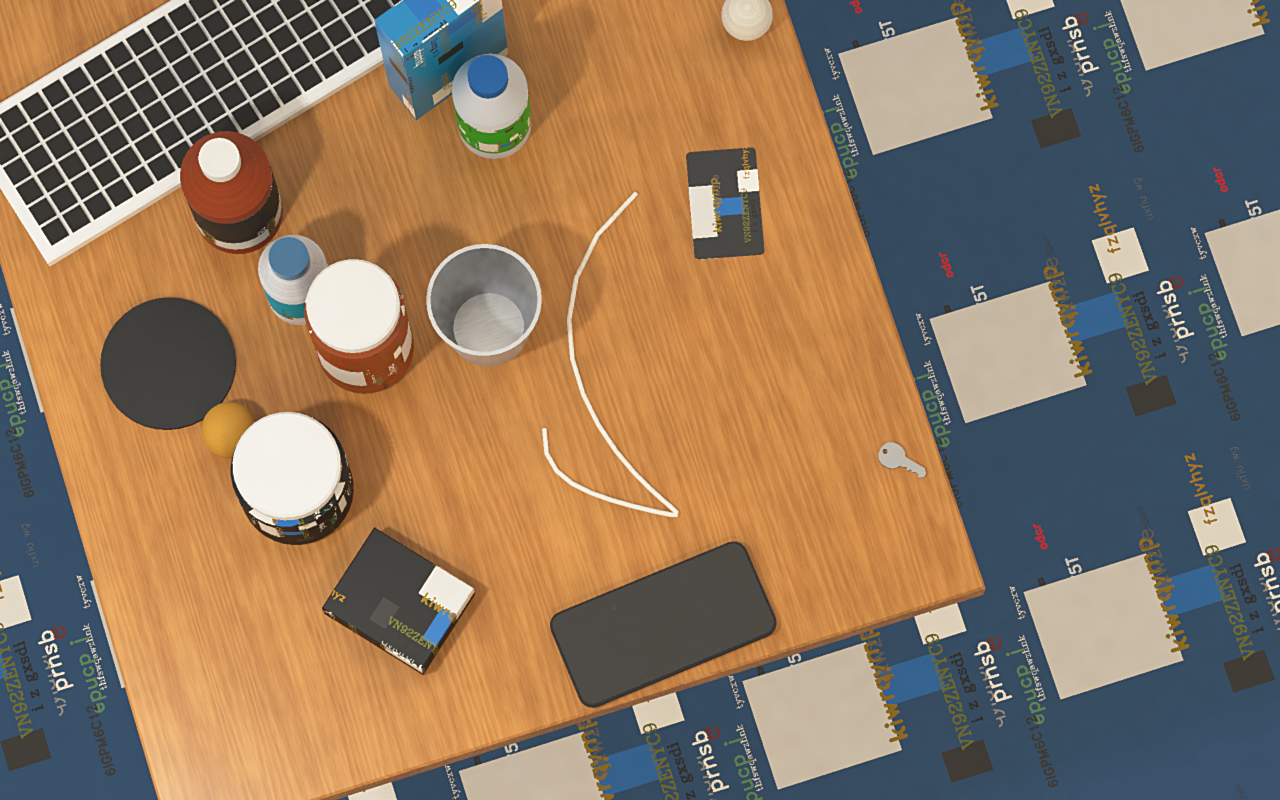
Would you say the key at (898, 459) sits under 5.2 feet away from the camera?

No

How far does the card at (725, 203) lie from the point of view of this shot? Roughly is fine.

11 feet

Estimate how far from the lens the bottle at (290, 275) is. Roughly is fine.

10 feet

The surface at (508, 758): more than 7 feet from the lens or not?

Yes

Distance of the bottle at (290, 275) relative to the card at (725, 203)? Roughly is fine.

1 foot

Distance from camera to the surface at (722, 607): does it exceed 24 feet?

No

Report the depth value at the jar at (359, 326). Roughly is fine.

10 feet

